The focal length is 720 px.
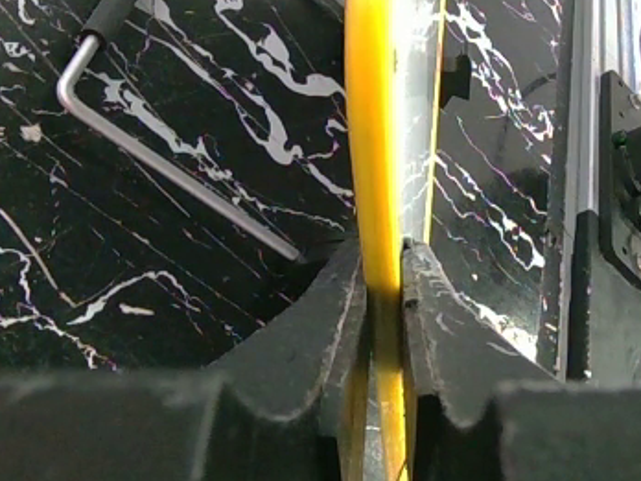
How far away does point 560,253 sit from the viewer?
43.1 centimetres

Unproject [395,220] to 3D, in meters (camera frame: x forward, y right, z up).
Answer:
(0.107, 0.011, 0.003)

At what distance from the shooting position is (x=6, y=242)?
0.217 meters

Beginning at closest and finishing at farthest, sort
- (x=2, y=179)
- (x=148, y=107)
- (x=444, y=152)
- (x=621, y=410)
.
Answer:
(x=621, y=410)
(x=2, y=179)
(x=148, y=107)
(x=444, y=152)

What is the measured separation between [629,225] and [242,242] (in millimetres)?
318

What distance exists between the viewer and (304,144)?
0.313 metres

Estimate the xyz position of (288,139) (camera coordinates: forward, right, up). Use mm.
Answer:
(308, -13, 44)

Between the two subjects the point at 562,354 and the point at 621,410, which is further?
the point at 562,354

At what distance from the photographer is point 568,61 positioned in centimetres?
54.7

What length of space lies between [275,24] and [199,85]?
0.203 feet

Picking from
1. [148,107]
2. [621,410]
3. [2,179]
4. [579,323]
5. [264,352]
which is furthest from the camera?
[579,323]

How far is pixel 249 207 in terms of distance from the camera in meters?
0.281

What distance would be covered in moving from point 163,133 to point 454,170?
0.571ft

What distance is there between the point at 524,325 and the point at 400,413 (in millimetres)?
263

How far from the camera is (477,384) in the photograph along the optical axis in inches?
3.13

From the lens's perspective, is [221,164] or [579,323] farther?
[579,323]

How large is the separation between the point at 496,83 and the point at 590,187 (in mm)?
98

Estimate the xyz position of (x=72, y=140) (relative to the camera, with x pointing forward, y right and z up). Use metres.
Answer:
(0.242, -0.081, 0.033)

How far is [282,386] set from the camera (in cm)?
8.0

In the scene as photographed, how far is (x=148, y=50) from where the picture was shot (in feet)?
0.897

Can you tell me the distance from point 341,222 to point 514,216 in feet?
0.457

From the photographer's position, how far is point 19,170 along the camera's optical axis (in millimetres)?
227

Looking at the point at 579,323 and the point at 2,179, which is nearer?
the point at 2,179
